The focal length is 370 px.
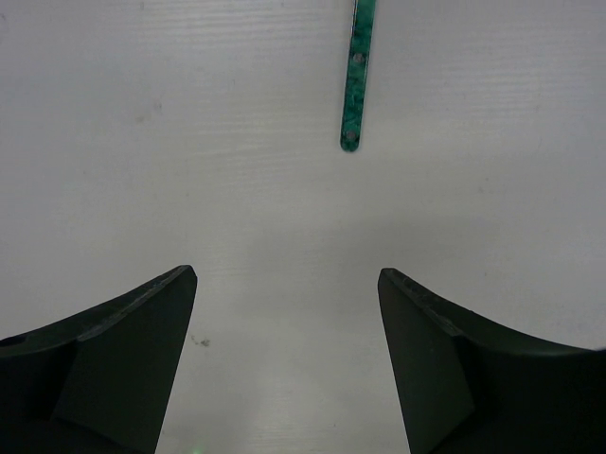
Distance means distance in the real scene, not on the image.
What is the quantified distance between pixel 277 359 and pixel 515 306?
0.195 metres

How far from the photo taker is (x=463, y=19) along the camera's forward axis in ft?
0.718

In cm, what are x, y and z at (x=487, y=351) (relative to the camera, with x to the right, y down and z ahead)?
(3.3, 2.1, 6.5)

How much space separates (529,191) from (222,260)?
0.225 meters

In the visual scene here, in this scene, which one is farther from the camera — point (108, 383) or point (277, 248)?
point (277, 248)

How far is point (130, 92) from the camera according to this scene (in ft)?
0.797

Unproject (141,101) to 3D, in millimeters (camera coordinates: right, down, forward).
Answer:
(-105, -88, 245)

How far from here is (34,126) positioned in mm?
254

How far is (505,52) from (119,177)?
0.268 metres

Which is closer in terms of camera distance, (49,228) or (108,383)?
(108,383)

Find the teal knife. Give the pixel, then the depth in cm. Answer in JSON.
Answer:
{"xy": [357, 77], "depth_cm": 22.9}

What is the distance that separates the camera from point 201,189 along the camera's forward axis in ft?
0.867

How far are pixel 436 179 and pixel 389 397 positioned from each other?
19.5 centimetres

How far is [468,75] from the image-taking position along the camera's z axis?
0.230m

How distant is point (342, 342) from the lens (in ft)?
1.001

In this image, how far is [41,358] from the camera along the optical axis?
62mm

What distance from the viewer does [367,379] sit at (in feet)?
1.041

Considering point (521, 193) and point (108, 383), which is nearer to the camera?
point (108, 383)
